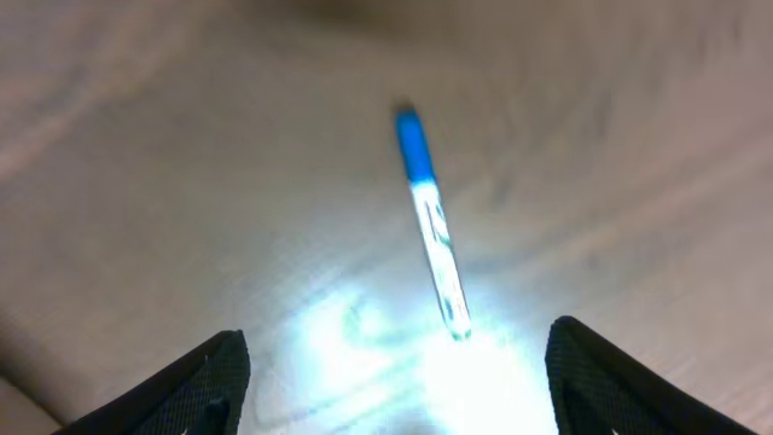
Would you say the blue marker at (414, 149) is less than 11 cm from the gripper's fingertips? Answer yes or no.
no
